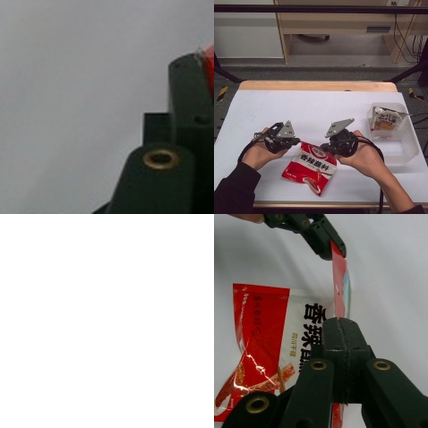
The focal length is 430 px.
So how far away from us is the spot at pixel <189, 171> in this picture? 72 mm
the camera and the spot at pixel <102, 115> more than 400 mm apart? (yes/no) no
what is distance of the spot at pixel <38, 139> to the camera 185 mm
